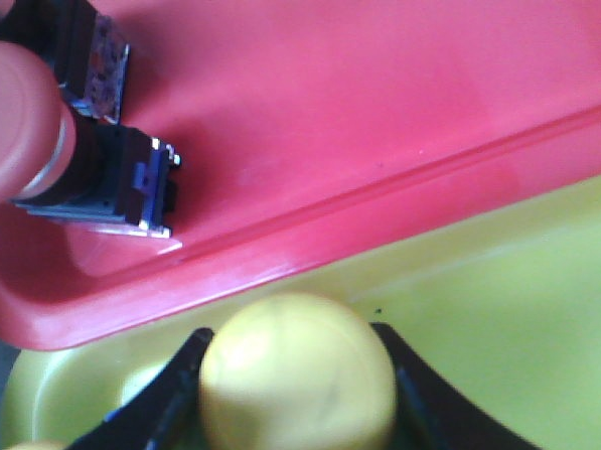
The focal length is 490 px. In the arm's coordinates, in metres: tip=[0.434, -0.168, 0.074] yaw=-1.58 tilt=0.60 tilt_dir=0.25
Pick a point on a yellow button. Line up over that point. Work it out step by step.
Yellow button: at (297, 398)
Where the gripper would land: (301, 365)
Gap right in the image ≈ 0.004 m
Gap up in the image ≈ -0.004 m
Image right, in the arm's axes = (cos(yaw), sin(yaw)) = (cos(-1.58), sin(-1.58)) = (-0.009, -1.000)
Image up, in the arm's axes = (-sin(yaw), cos(yaw)) = (1.000, -0.009)
Move = gap right * image right + gap up * image up = 0.004 * (-0.009, -1.000) + (-0.004) * (1.000, -0.009) = (-0.004, -0.004) m
New position = tip + move = (0.434, -0.168) + (-0.004, -0.004) = (0.430, -0.172) m
Length of the move = sqrt((-0.004)^2 + (-0.004)^2) = 0.006 m
Lined up before moving (within 0.02 m)? 0.006 < 0.02, so yes
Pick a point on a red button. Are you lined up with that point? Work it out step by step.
Red button: at (10, 125)
Where the gripper would land: (301, 365)
Gap right in the image ≈ -0.057 m
Gap up in the image ≈ 0.053 m
Image right, in the arm's axes = (cos(yaw), sin(yaw)) = (cos(-1.58), sin(-1.58)) = (-0.009, -1.000)
Image up, in the arm's axes = (-sin(yaw), cos(yaw)) = (1.000, -0.009)
Move = gap right * image right + gap up * image up = -0.057 * (-0.009, -1.000) + 0.053 * (1.000, -0.009) = (0.054, 0.057) m
New position = tip + move = (0.434, -0.168) + (0.054, 0.057) = (0.488, -0.111) m
Length of the move = sqrt(0.054^2 + 0.057^2) = 0.079 m
Lined up (within 0.02 m)? 0.079 >= 0.02, so no
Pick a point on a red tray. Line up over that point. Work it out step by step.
Red tray: at (371, 111)
Where the gripper would land: (301, 365)
Gap right in the image ≈ 0.020 m
Gap up in the image ≈ 0.086 m
Image right, in the arm's axes = (cos(yaw), sin(yaw)) = (cos(-1.58), sin(-1.58)) = (-0.009, -1.000)
Image up, in the arm's axes = (-sin(yaw), cos(yaw)) = (1.000, -0.009)
Move = gap right * image right + gap up * image up = 0.020 * (-0.009, -1.000) + 0.086 * (1.000, -0.009) = (0.086, -0.021) m
New position = tip + move = (0.434, -0.168) + (0.086, -0.021) = (0.520, -0.189) m
Length of the move = sqrt(0.086^2 + (-0.021)^2) = 0.089 m
Lined up before moving (within 0.02 m)? 0.089 >= 0.02, so no
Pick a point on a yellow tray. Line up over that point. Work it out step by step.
Yellow tray: at (494, 301)
Where the gripper would land: (301, 365)
Gap right in the image ≈ 0.056 m
Gap up in the image ≈ 0.018 m
Image right, in the arm's axes = (cos(yaw), sin(yaw)) = (cos(-1.58), sin(-1.58)) = (-0.009, -1.000)
Image up, in the arm's axes = (-sin(yaw), cos(yaw)) = (1.000, -0.009)
Move = gap right * image right + gap up * image up = 0.056 * (-0.009, -1.000) + 0.018 * (1.000, -0.009) = (0.017, -0.056) m
New position = tip + move = (0.434, -0.168) + (0.017, -0.056) = (0.451, -0.224) m
Length of the move = sqrt(0.017^2 + (-0.056)^2) = 0.059 m
Lined up before moving (within 0.02 m)? 0.059 >= 0.02, so no
